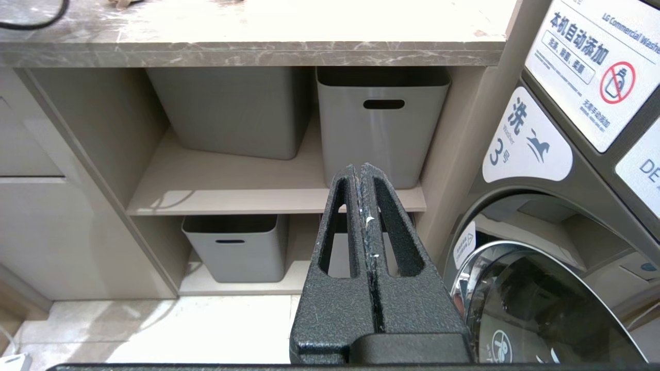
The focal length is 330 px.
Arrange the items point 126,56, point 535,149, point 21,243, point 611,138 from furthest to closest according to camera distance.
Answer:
point 21,243 > point 126,56 > point 535,149 > point 611,138

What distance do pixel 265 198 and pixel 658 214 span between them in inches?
28.08

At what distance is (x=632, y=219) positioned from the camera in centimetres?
27.1

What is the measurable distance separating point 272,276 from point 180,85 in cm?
63.6

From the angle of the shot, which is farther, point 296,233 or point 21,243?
point 296,233

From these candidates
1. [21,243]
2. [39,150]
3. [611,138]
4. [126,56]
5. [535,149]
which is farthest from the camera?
[21,243]

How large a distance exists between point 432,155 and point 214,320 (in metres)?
0.84

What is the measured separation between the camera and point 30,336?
3.379ft

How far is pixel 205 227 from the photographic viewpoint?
99.3cm

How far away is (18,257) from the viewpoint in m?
0.90

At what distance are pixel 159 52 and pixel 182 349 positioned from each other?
890 millimetres

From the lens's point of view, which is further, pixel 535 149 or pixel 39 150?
pixel 39 150

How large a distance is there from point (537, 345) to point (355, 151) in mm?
476

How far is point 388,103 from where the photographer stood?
663 millimetres

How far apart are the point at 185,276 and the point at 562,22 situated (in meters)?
1.17

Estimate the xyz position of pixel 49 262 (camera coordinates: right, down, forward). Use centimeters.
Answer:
(-77.8, 21.4, 91.9)

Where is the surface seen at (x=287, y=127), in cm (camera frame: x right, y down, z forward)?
(-10.6, -14.6, 83.5)

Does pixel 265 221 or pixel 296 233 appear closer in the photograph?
pixel 265 221

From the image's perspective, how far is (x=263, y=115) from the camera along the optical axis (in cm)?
80.9

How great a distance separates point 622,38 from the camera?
274 mm

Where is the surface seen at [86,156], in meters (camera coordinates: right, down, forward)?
(-0.489, -0.058, 0.666)

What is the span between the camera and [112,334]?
1.03m

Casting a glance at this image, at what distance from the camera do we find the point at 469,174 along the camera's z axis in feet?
2.10
